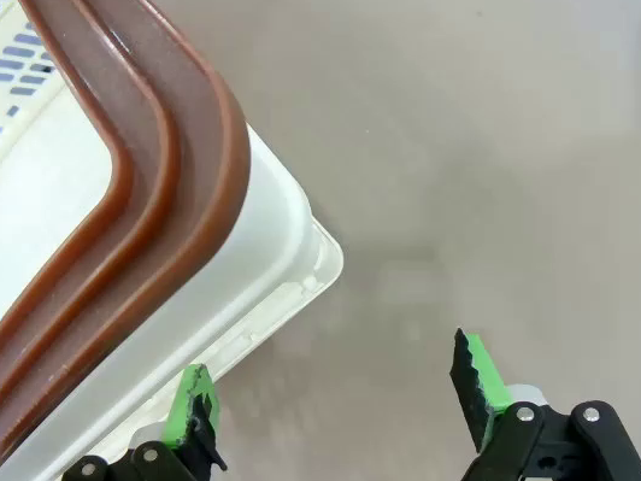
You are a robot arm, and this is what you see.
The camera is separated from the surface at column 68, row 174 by 27.4 centimetres.
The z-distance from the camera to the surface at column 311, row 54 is 26.2 centimetres.
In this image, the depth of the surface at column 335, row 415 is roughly 23.9 centimetres.
